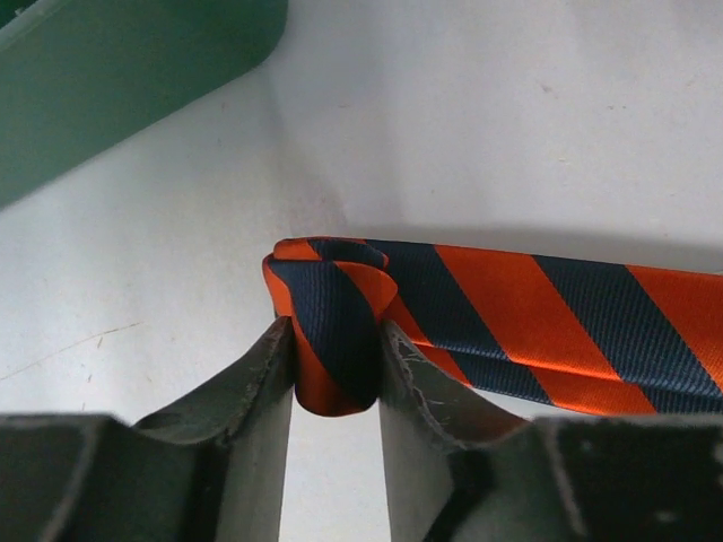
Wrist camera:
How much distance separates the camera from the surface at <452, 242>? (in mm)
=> Its depth is about 169 millimeters.
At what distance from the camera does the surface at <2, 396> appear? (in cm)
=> Around 26.1 centimeters.
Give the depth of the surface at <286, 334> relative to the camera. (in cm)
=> Somewhere near 12.5 centimeters.
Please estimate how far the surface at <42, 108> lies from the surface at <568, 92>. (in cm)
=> 18.5 centimeters or so.
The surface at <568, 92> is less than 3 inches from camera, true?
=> no
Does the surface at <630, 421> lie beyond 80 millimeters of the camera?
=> no
